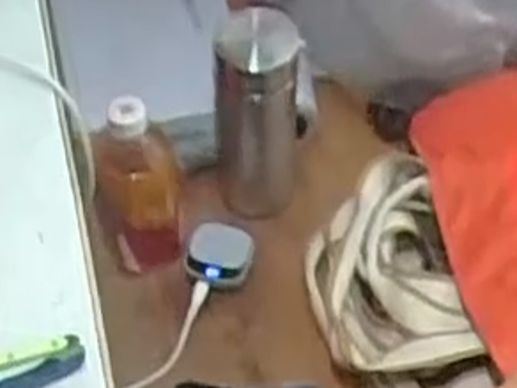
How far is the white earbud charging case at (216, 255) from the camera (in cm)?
97.3
